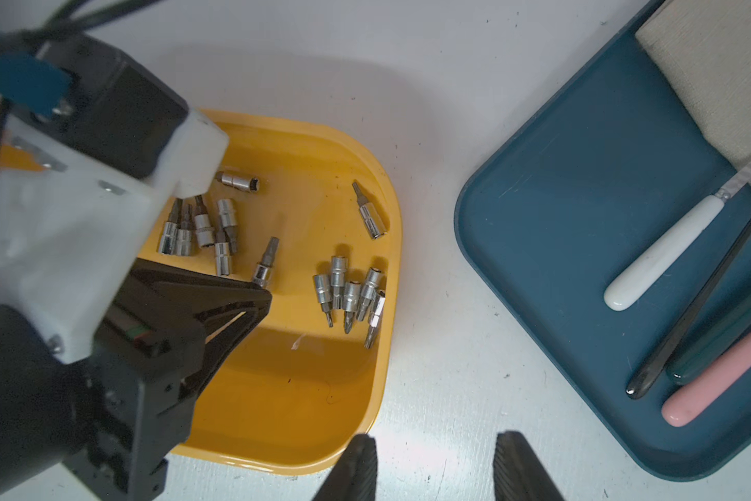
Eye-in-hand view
- How far should the fingers shift up or down, in the wrist frame, to be in line with the blue tray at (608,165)? [metres]
- up 0.030 m
- With respect to the gripper, is the blue tray located on the left or on the right?
- right
- How far must the jaws travel forward to reach the level of the blue tray? [metres]
- 0.158 m
